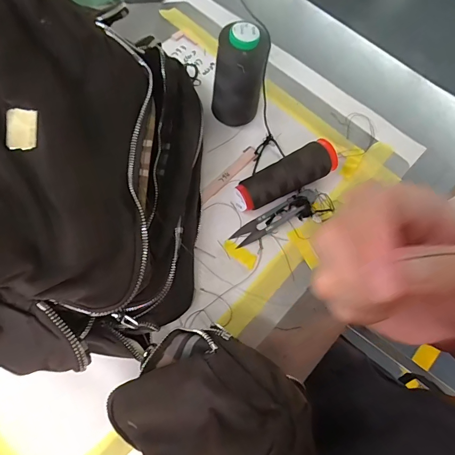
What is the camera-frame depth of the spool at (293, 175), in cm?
39.5
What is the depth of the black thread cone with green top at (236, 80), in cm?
39.4
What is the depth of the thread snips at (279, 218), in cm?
39.1
